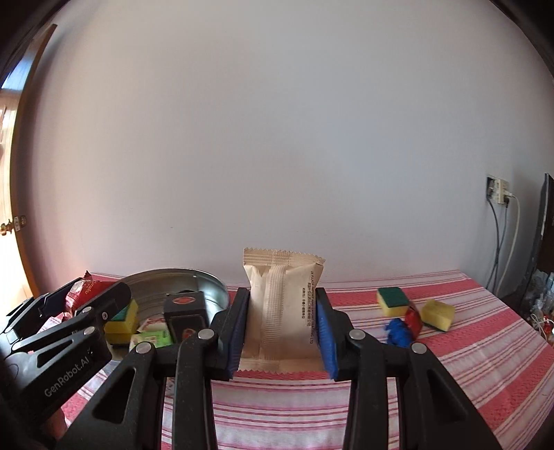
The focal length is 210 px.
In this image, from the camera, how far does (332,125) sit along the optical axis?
1.263ft

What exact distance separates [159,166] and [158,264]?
0.236 metres

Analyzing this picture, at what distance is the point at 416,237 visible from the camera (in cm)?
45.8

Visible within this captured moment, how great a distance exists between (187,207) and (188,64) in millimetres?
336

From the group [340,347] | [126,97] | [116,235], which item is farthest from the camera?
[116,235]

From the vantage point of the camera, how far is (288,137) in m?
0.392

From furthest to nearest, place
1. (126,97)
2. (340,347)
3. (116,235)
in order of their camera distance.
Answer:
(116,235)
(126,97)
(340,347)

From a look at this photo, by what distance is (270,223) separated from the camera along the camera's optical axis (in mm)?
443

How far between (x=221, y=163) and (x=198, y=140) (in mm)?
72

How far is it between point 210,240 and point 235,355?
0.403m

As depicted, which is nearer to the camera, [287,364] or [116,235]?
[287,364]

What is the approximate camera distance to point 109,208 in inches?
16.72

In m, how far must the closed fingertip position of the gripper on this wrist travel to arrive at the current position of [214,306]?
0.265

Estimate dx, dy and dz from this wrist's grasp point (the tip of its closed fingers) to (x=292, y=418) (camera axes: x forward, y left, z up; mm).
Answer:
(33, -14, -151)

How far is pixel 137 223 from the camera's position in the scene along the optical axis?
1.434 ft

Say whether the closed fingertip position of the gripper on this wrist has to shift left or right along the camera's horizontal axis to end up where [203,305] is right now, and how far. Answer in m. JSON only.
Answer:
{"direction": "left", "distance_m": 0.089}

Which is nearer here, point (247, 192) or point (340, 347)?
point (340, 347)

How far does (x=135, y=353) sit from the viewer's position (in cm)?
5.6

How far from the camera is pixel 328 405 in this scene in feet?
0.578

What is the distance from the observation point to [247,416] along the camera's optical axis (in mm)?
163

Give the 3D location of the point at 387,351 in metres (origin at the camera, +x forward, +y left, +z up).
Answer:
(0.065, -0.042, -0.043)

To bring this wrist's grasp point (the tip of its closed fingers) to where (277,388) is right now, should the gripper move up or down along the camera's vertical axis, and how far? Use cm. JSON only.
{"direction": "down", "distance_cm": 13.8}

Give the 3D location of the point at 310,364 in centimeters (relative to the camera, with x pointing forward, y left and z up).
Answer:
(8.7, -1.5, -5.9)

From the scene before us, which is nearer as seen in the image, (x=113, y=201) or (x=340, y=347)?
(x=340, y=347)

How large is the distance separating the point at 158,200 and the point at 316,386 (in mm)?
460

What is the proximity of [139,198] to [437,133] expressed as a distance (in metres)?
0.747

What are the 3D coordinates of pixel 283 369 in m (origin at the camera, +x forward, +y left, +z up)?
(0.086, -0.002, -0.061)
